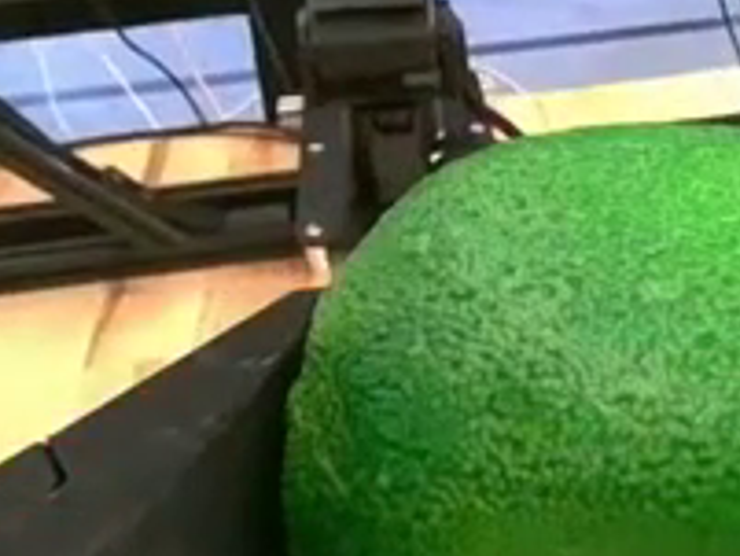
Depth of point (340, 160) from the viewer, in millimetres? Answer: about 736 mm
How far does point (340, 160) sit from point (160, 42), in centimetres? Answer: about 37.4 cm
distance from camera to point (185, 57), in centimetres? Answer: about 105.8 cm
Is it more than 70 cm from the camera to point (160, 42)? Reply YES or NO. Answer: YES
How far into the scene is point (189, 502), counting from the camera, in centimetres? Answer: about 7.8 cm
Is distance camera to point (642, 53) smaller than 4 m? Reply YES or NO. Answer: YES
